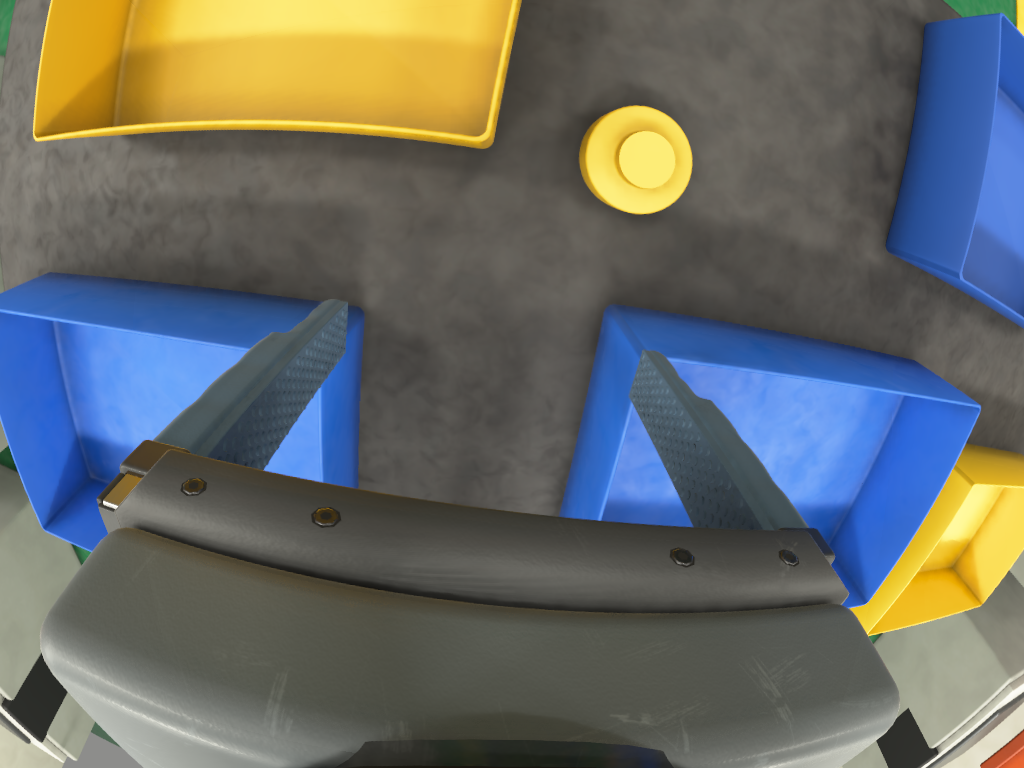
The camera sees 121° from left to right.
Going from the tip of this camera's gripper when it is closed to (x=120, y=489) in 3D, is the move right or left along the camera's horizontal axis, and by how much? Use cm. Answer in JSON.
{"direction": "left", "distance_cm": 6.9}

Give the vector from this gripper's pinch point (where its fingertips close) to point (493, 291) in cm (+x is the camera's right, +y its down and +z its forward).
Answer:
(-1.0, -7.6, 26.4)

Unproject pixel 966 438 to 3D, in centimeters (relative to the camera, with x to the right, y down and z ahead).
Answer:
(56.4, 6.8, 41.1)

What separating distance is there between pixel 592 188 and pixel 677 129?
9.6cm

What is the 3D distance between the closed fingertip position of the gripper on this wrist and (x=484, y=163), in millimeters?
283

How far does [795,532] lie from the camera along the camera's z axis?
0.085m

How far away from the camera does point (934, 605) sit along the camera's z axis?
0.638 m

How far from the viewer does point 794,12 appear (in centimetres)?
33.9

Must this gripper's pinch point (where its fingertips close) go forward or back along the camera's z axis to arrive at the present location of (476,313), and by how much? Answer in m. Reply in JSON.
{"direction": "forward", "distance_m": 0.273}

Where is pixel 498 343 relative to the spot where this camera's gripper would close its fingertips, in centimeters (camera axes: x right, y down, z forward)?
(-0.6, -2.7, 28.8)

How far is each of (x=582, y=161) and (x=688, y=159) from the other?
3.81 inches

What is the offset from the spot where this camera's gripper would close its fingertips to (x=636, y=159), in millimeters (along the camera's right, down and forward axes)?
(112, -173, 160)

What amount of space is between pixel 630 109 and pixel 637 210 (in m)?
0.092

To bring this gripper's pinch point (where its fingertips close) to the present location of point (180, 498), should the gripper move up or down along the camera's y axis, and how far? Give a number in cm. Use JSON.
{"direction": "down", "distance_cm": 3.3}

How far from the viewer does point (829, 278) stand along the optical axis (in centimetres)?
46.8

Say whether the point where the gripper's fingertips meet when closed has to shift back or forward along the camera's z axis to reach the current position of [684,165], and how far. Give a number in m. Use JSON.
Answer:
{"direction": "forward", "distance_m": 0.178}

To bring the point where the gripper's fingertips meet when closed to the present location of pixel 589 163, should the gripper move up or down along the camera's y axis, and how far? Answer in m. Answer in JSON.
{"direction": "up", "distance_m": 0.176}

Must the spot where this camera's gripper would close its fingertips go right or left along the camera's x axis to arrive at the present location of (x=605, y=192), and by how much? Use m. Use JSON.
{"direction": "right", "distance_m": 0.090}

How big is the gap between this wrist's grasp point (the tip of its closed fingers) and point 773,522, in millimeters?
135

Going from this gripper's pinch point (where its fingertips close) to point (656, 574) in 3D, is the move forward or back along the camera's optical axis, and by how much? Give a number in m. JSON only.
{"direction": "back", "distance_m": 0.137}
